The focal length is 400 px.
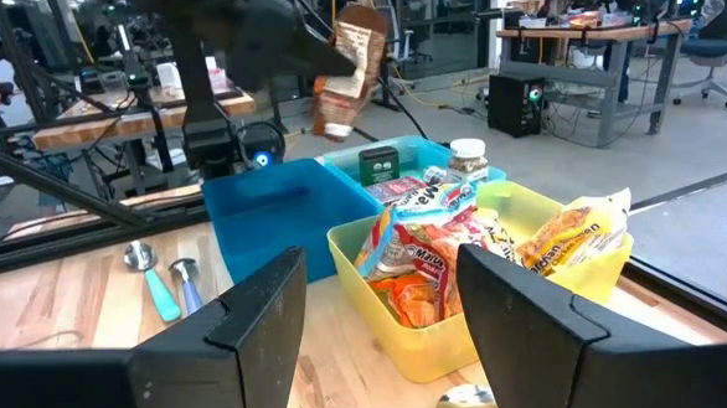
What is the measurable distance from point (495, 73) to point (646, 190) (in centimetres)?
161.5

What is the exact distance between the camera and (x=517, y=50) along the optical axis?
3.561 metres

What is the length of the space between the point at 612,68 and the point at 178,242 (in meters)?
3.339

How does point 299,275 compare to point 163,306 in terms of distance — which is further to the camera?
point 163,306

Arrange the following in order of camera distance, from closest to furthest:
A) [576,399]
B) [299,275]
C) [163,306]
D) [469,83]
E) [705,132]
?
[576,399] < [299,275] < [163,306] < [705,132] < [469,83]

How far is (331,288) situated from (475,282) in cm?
38.4

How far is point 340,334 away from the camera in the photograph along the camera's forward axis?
1.309 feet

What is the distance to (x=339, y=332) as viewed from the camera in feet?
1.315

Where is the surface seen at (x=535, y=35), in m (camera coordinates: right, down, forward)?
(1.411, -1.388, 3.325)

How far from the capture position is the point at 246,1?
29.8 centimetres

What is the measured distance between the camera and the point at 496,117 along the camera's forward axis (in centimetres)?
358.3

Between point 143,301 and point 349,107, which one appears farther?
point 143,301

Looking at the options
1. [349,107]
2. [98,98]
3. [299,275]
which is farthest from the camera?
[98,98]

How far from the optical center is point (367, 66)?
0.355 meters

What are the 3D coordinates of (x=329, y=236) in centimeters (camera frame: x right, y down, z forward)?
(-3.7, 3.4, 43.3)

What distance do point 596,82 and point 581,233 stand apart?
126.16 inches

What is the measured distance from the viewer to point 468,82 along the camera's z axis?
17.466 ft

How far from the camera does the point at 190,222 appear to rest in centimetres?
63.0

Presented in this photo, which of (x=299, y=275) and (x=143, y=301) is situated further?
(x=143, y=301)

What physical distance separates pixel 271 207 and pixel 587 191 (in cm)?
230.5

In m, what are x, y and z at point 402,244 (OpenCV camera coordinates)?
(0.034, 0.036, 0.358)

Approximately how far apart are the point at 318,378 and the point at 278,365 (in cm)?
30.0

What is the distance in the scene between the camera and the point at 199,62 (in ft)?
1.820
